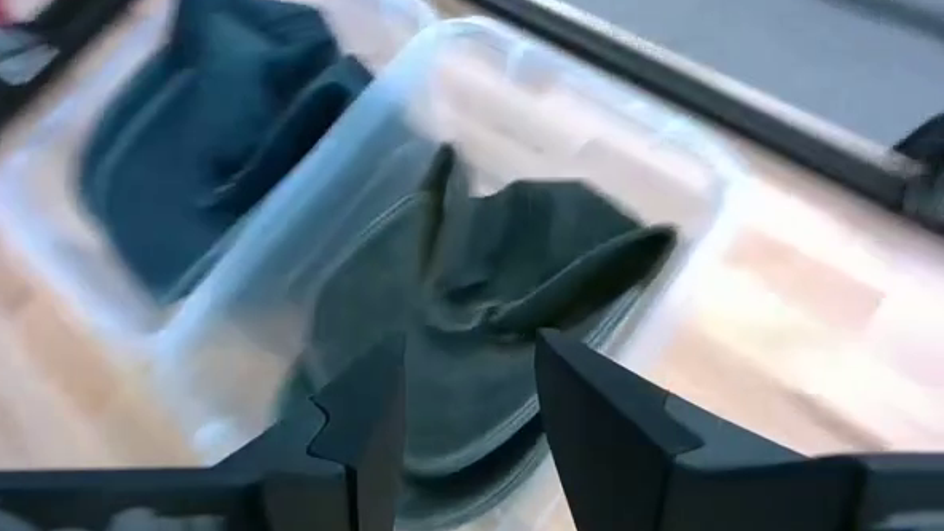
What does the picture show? A black gripper is over a clear plastic bin holding a dark grey-green fabric item, next to another bin with a dark blue fabric item, on a light wooden surface.
how far do I still have to push forward to be even with the dark grey-green hat near x=514, y=289
Give it in cm. 23.1 cm.
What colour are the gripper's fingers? Black
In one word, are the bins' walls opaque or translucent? Translucent
